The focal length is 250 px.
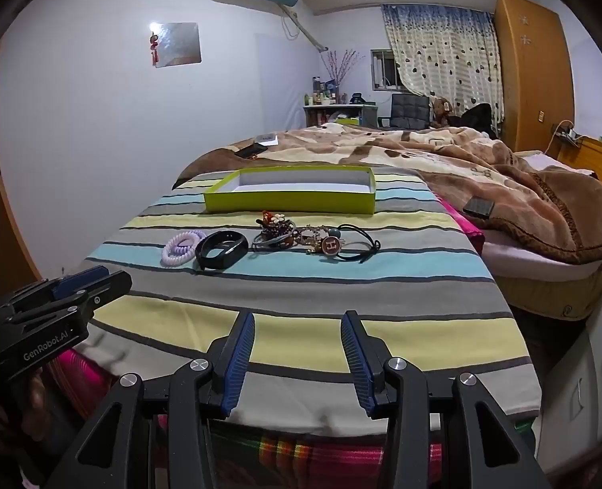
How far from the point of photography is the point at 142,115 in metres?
1.199

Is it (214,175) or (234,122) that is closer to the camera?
(214,175)

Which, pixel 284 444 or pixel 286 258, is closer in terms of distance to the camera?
pixel 284 444

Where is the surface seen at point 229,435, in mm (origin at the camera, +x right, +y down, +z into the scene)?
(-43, 113, 109)

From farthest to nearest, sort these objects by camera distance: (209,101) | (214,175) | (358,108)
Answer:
(358,108)
(209,101)
(214,175)

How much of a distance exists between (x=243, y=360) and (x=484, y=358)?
172 mm

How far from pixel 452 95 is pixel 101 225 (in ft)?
10.713

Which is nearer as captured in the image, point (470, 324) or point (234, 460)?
point (234, 460)

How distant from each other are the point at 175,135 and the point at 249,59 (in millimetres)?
1023

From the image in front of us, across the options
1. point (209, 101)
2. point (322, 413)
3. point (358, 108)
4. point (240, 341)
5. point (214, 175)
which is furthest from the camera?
point (358, 108)

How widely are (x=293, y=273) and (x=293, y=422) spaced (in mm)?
149

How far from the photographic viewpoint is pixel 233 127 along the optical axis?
73.01 inches

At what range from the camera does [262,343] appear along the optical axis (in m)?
0.169

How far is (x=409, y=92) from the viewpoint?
215.0cm

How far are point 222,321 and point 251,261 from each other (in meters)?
0.092

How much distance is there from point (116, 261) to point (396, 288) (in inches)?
14.40

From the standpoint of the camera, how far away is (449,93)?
185.8 cm

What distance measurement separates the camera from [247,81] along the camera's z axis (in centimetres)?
180.4

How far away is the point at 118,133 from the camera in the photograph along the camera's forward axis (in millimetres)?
1106

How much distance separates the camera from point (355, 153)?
0.975 meters

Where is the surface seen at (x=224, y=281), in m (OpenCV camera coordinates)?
(-0.077, 0.037, 0.236)

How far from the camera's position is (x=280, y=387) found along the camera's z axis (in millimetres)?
138

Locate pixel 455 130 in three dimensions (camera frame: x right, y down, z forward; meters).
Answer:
(0.952, -0.714, 1.179)
